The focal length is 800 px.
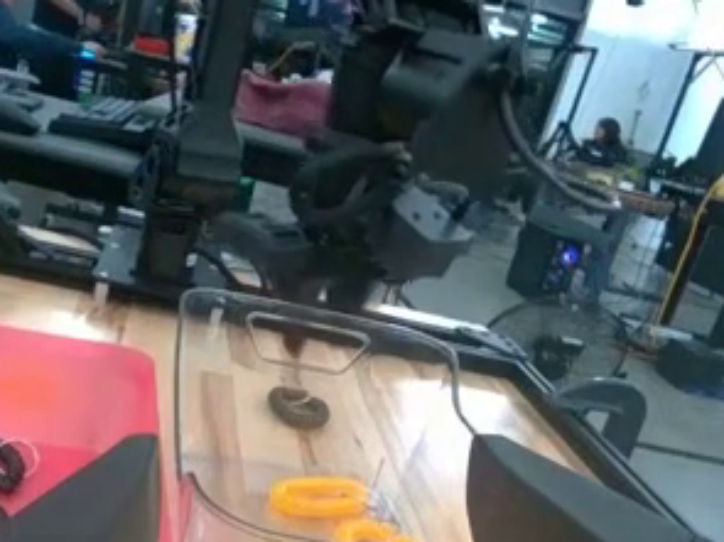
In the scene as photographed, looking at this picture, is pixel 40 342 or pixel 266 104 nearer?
pixel 40 342

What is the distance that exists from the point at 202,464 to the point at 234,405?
0.307 ft

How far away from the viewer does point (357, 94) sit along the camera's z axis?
1.627 feet

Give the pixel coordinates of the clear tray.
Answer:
(327, 501)

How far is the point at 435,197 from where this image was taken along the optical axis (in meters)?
0.494

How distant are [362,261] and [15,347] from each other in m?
0.222

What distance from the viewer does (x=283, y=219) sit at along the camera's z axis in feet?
1.643

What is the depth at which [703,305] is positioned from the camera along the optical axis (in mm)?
4706

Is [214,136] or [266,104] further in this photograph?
[266,104]

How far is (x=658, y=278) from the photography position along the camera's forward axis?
473.9 cm

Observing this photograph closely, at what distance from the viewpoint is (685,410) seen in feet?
13.297

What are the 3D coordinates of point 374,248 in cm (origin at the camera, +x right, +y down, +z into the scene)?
(0.6, -1.3, 51.0)

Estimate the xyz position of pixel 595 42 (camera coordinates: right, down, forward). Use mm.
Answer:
(1389, -1377, 5191)

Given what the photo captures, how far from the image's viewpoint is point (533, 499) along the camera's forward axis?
0.291ft

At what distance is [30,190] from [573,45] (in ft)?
15.325

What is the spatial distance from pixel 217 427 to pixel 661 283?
4538 mm

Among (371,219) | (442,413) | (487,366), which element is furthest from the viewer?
(487,366)

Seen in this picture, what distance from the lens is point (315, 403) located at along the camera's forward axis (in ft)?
2.014
